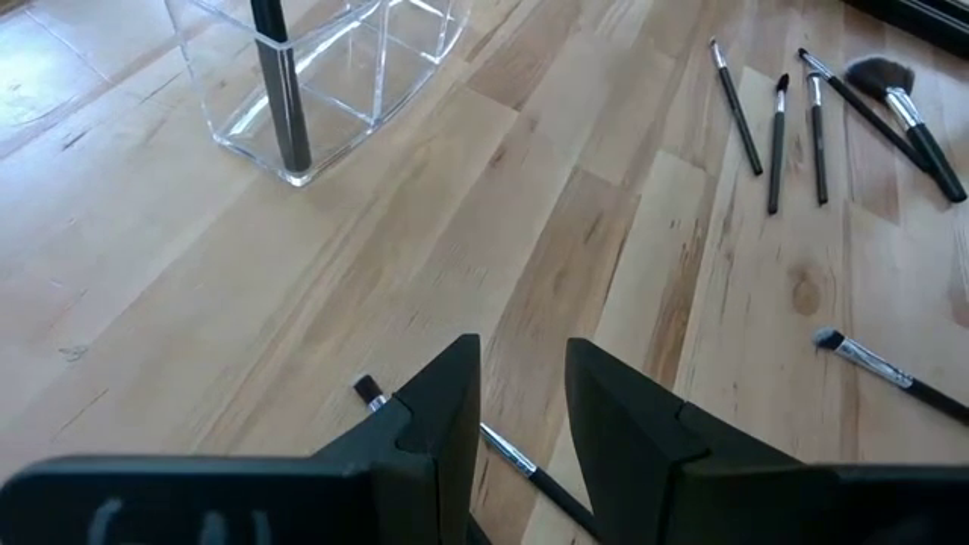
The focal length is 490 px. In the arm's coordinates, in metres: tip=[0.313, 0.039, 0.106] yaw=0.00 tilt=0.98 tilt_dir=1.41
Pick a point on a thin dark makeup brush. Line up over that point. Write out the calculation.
Thin dark makeup brush: at (812, 76)
Going straight down, the gripper lands at: (452, 472)
Error right in the image ~ 0.282 m
Error up in the image ~ 0.322 m
Image right, in the arm's axes = (cos(yaw), sin(yaw)) = (cos(0.00), sin(0.00)) = (1.000, 0.000)
Image up, in the arm's axes = (-sin(yaw), cos(yaw)) = (0.000, 1.000)
Move = error right * image right + error up * image up = 0.282 * (1.000, 0.000) + 0.322 * (0.000, 1.000) = (0.282, 0.322) m
New position = tip + move = (0.313, 0.039) + (0.282, 0.322) = (0.595, 0.361) m
Distance to move = sqrt(0.282**2 + 0.322**2) = 0.428 m
Lined up before the move (within 0.02 m)? 0.428 >= 0.02, so no
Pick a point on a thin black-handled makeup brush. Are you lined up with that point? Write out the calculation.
Thin black-handled makeup brush: at (853, 99)
Going straight down, the gripper lands at: (452, 472)
Error right in the image ~ 0.313 m
Error up in the image ~ 0.303 m
Image right, in the arm's axes = (cos(yaw), sin(yaw)) = (cos(0.00), sin(0.00)) = (1.000, 0.000)
Image up, in the arm's axes = (-sin(yaw), cos(yaw)) = (0.000, 1.000)
Move = error right * image right + error up * image up = 0.313 * (1.000, 0.000) + 0.303 * (0.000, 1.000) = (0.313, 0.303) m
New position = tip + move = (0.313, 0.039) + (0.313, 0.303) = (0.626, 0.342) m
Distance to move = sqrt(0.313**2 + 0.303**2) = 0.436 m
Lined up (within 0.02 m)? 0.436 >= 0.02, so no
